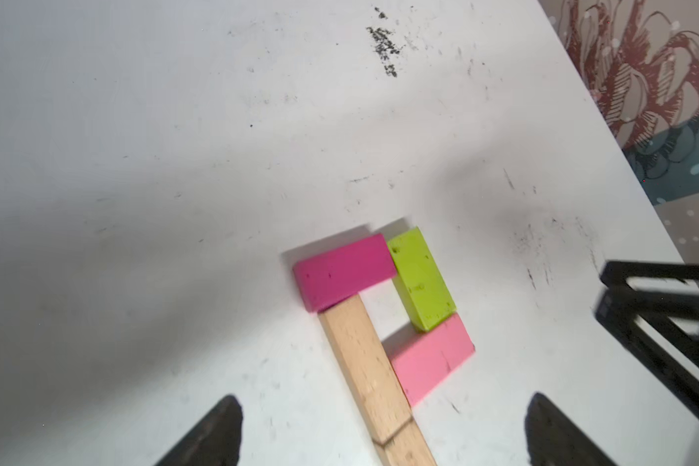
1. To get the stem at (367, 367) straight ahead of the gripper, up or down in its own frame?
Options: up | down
down
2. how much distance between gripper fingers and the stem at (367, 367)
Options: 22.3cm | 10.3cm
10.3cm
